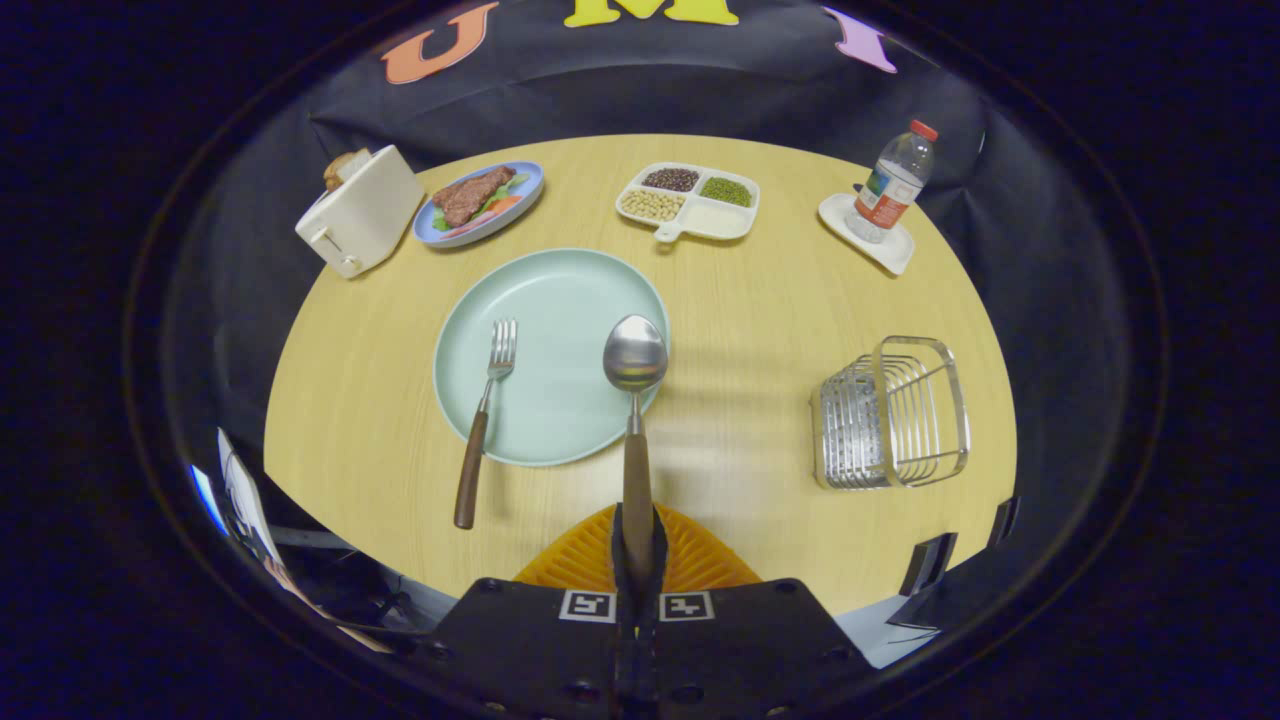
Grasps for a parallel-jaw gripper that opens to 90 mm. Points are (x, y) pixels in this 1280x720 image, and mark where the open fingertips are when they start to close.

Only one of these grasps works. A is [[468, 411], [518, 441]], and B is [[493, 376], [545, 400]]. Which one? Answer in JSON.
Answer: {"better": "A", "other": "off_balance"}

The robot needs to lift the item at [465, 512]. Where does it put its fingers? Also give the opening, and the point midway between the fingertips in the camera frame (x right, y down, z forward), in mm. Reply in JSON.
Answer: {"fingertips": [[466, 432], [512, 466]], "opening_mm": 51, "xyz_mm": [-122, 70, 215]}

